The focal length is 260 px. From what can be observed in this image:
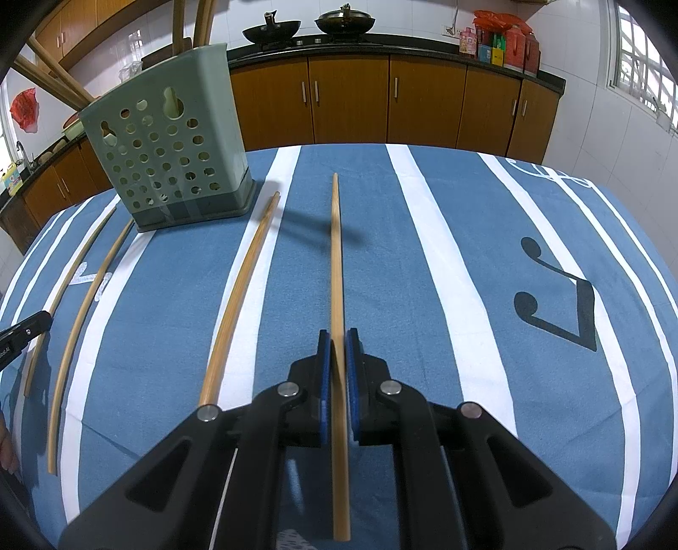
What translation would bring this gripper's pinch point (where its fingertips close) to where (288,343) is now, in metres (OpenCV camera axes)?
(-0.027, -0.001, 0.004)

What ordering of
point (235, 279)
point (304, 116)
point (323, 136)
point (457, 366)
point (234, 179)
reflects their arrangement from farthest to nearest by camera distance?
point (323, 136) > point (304, 116) > point (234, 179) > point (235, 279) > point (457, 366)

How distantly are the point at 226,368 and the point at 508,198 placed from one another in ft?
0.956

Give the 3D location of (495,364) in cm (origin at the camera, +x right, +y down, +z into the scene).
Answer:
(8.6, 4.8, 11.8)

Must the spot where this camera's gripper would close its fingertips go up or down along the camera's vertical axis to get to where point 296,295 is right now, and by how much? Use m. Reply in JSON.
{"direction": "up", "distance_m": 0.025}

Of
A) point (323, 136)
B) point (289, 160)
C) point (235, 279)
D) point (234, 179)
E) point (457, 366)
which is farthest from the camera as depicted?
point (323, 136)

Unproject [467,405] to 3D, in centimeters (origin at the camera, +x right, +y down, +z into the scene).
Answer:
(3.8, 3.8, 6.2)

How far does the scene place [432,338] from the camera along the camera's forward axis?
0.431 feet

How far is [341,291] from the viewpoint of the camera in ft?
0.498

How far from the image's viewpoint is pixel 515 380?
0.359 feet

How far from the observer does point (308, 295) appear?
0.501ft

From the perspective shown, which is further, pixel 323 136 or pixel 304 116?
pixel 323 136

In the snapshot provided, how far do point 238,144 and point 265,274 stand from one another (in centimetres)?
12.0

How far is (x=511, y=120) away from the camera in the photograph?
1083 mm

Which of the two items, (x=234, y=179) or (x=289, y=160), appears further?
(x=289, y=160)

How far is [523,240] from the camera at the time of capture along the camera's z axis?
181 mm

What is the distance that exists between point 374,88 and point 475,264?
123.6 cm

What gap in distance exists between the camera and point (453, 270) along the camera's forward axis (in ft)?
0.529

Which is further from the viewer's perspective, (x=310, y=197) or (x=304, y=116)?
(x=304, y=116)

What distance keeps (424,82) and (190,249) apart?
1.345 m

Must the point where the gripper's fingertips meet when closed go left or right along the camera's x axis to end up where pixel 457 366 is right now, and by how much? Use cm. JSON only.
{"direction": "right", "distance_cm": 6.1}

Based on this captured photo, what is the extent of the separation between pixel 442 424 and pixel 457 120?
1528 millimetres

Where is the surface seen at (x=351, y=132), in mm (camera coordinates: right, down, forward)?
(68, -742, 1197)

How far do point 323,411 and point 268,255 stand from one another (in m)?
0.128

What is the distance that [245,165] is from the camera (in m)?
0.214

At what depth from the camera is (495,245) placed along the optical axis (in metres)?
0.177

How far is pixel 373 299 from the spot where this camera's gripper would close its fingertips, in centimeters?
3.6
